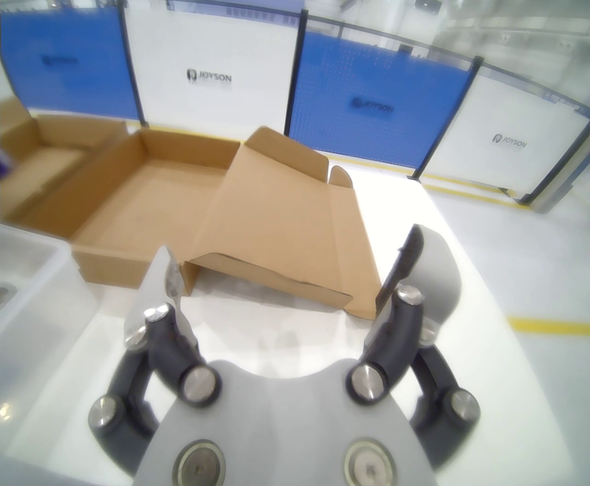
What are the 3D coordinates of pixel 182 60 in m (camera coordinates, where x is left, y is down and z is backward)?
(0.912, -1.539, -1.893)

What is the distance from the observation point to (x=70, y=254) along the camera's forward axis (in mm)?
198

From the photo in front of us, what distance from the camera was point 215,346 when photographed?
0.246 metres

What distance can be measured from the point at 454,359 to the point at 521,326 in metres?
1.852

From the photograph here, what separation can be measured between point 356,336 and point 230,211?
0.236 metres

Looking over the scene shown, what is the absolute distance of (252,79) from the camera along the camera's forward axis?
196.7 centimetres

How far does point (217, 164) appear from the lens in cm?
49.0

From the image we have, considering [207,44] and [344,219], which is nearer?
[344,219]

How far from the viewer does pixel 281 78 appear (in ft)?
6.370

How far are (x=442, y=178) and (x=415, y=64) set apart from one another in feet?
4.414

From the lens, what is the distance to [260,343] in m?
0.255

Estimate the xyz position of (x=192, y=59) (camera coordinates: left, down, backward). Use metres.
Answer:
(0.819, -1.535, -1.886)

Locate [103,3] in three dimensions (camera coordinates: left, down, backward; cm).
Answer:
(149.9, -191.4, -162.1)

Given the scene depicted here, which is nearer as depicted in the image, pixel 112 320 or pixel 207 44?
pixel 112 320

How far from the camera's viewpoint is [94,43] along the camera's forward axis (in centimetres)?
182.0

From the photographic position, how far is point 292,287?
245mm

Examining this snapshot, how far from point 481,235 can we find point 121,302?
267.6 centimetres

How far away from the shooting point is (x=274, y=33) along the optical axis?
1729mm

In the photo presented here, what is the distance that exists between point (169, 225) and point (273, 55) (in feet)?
6.913

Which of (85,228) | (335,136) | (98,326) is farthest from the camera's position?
(335,136)

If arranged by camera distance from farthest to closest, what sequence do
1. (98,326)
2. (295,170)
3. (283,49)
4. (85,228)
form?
(283,49) → (295,170) → (85,228) → (98,326)

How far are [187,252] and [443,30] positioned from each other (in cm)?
261.2

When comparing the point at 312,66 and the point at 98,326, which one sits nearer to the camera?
the point at 98,326
